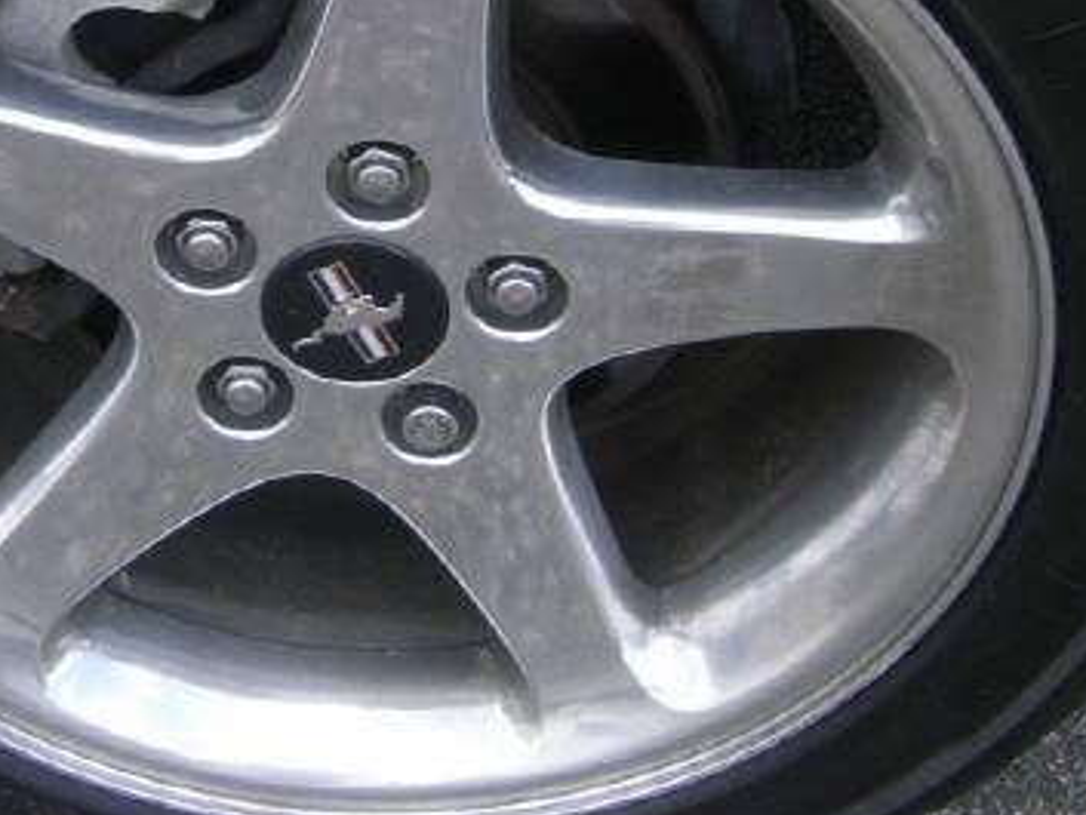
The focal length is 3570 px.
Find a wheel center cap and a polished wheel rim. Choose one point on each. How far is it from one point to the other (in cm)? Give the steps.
Wheel center cap: at (355, 312), depth ~ 124.9 cm
Polished wheel rim: at (352, 302), depth ~ 124.7 cm
Offset in the image plane ~ 0.4 cm
Depth offset = 124.9 - 124.7 = 0.2 cm
Total distance = sqrt(offset in the image plane**2 + depth offset**2) = sqrt(0.4**2 + 0.2**2) = 0.4 cm
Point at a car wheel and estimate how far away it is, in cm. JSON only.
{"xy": [379, 136], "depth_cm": 121.7}
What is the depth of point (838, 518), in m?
1.29
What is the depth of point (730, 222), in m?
1.23
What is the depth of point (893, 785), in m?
1.32
